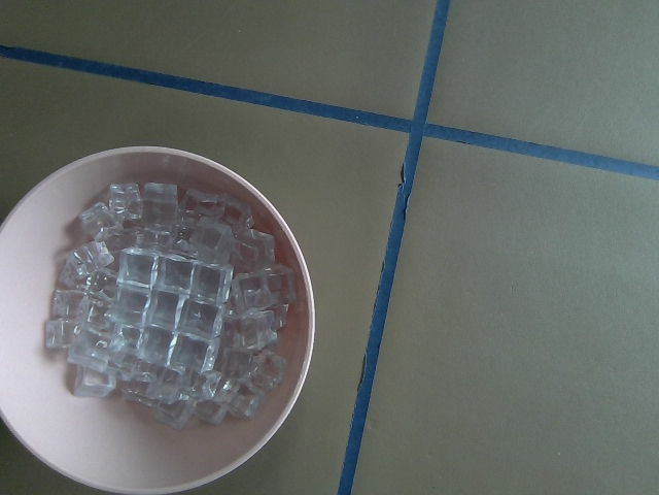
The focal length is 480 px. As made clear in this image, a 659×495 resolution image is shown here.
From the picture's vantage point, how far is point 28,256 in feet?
1.005

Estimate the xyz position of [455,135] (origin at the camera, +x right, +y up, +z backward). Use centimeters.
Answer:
(9.6, 8.4, -36.5)

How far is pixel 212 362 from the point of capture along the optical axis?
31.8cm

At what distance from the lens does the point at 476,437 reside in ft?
1.184

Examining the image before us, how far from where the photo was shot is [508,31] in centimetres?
36.5

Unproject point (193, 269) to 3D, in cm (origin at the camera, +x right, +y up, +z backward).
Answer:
(-9.1, -1.6, -31.6)

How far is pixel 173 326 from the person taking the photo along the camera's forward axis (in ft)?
1.044

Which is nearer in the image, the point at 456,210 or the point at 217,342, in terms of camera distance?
the point at 217,342

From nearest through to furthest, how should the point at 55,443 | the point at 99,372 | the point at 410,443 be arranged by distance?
the point at 55,443 < the point at 99,372 < the point at 410,443

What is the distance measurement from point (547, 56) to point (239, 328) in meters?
0.305

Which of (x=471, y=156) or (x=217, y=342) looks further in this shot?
(x=471, y=156)

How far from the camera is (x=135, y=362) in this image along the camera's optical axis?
0.325 metres

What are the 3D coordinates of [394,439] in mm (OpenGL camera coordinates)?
(49, -148, -363)

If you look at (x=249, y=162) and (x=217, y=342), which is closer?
(x=217, y=342)

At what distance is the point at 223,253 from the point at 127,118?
0.493 feet

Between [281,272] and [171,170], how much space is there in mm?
97

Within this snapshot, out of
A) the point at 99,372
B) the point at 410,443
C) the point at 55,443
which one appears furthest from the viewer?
the point at 410,443

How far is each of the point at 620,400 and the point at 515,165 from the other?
19.4 cm

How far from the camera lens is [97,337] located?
0.324m

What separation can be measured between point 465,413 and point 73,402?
11.02 inches

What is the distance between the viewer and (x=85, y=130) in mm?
377

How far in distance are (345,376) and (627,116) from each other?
11.50 inches

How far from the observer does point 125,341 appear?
0.322m
